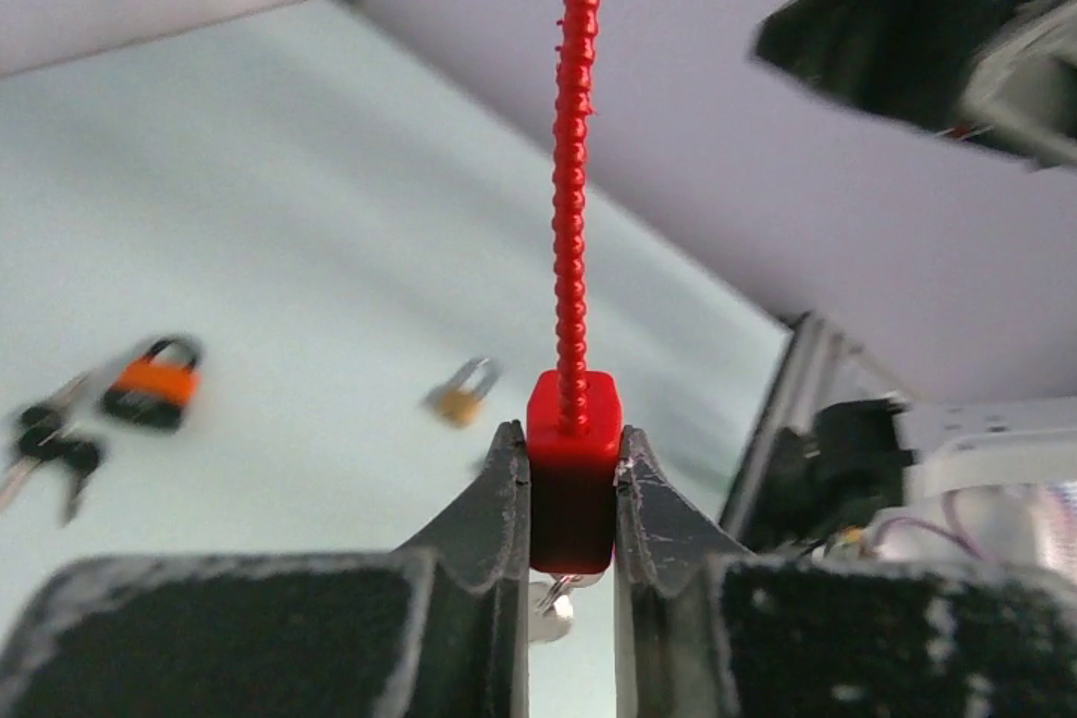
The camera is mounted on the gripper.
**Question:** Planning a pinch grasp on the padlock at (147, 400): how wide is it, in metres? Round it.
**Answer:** 0.04 metres.

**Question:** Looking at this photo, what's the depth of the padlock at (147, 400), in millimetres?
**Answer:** 405 millimetres.

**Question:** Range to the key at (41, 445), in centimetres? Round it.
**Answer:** 38 centimetres.

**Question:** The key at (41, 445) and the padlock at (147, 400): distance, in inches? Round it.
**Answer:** 2 inches.

